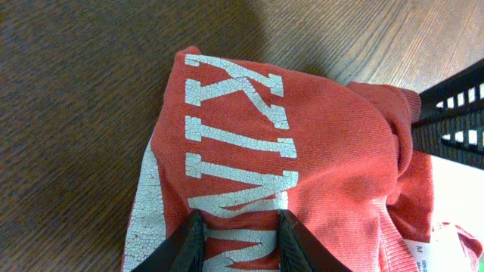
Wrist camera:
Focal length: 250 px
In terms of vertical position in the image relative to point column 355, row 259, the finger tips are further up.
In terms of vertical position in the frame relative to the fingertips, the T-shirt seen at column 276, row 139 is further up.
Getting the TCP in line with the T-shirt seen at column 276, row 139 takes 1.4 cm to the right and 3.1 cm up.
